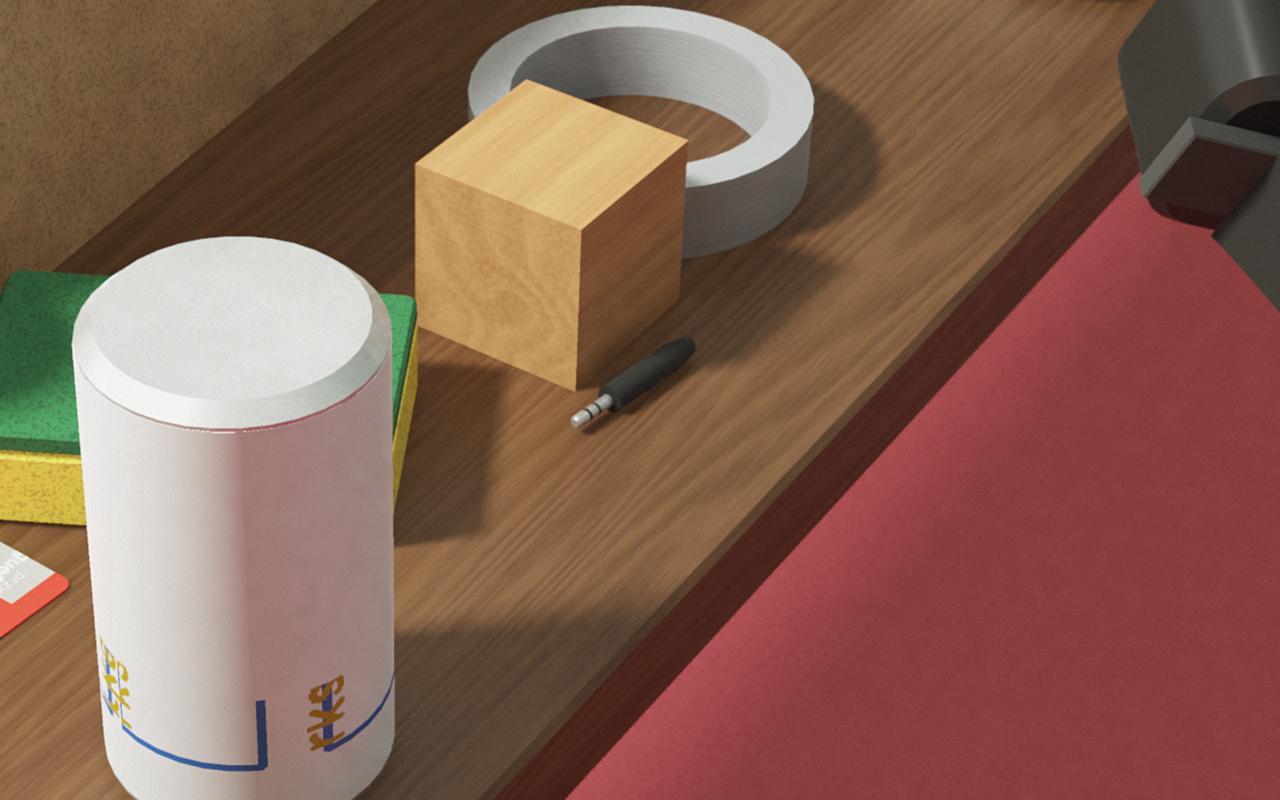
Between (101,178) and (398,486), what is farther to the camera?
(101,178)

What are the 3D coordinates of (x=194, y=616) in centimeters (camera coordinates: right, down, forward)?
(-9.4, 4.5, 67.5)

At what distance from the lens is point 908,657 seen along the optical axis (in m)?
2.004

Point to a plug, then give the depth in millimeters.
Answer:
(638,379), 848 millimeters

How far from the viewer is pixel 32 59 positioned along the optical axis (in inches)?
33.31

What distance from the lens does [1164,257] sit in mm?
2367

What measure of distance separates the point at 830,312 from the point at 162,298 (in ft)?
0.867

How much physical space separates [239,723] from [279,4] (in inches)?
12.75

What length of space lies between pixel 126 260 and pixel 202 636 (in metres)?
0.238

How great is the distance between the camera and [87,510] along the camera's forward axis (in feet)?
2.251

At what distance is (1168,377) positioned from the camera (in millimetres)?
2249

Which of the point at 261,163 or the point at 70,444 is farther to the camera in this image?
the point at 261,163

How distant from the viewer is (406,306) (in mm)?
831

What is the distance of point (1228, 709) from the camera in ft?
6.489

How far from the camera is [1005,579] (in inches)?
81.40

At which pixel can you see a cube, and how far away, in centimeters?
(549, 233), 82.9 centimeters

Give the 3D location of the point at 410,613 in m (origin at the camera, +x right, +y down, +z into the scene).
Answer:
(-0.056, 0.052, 0.780)

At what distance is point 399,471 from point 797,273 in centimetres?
14.6

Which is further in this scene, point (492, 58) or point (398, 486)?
point (492, 58)
